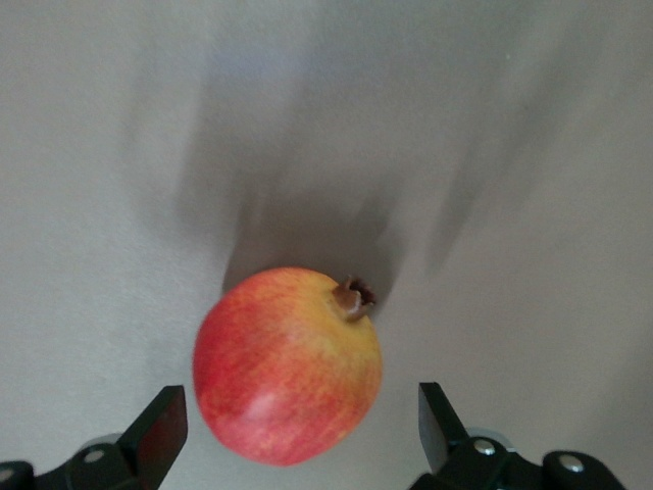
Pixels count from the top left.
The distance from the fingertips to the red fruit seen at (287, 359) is 0.030 m.
